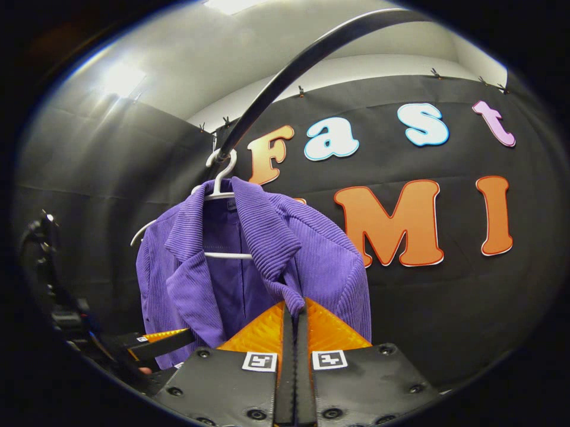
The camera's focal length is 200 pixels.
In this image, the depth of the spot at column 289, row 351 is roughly 7.0 centimetres.
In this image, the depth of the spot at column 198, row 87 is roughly 154.7 centimetres.
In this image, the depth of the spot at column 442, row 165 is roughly 46.7 centimetres.
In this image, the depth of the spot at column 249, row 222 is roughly 18.0 centimetres.
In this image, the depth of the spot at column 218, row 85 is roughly 156.0 centimetres.
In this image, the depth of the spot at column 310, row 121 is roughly 76.0 centimetres.
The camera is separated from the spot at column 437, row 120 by 46.8 centimetres.
